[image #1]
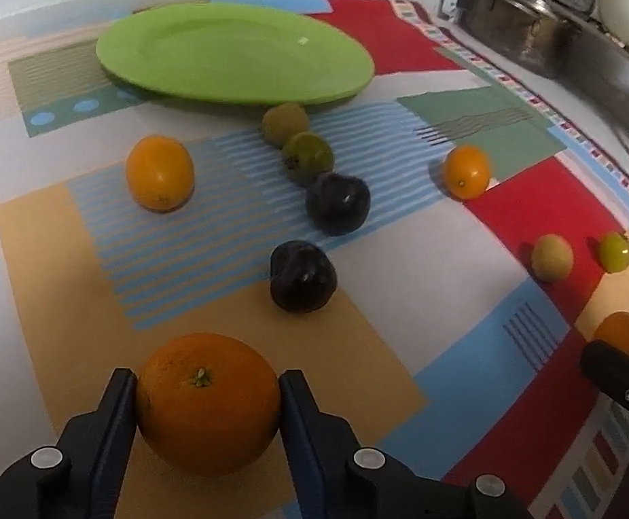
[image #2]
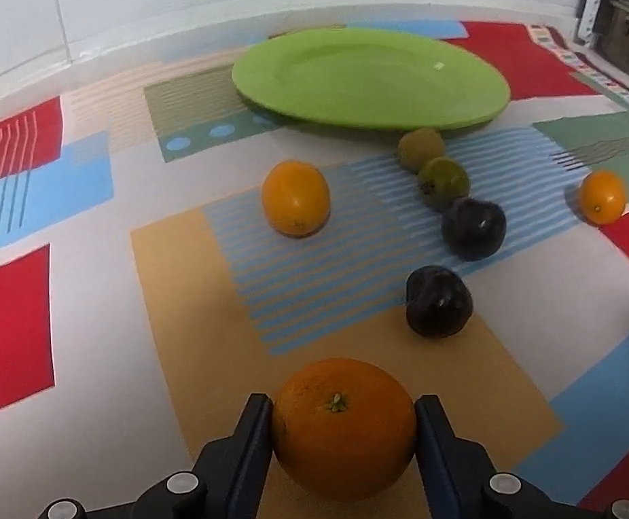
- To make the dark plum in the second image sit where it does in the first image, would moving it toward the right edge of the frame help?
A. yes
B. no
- B
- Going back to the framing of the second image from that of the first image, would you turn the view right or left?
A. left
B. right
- A
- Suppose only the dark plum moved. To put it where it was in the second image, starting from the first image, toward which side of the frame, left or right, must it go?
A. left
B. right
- B
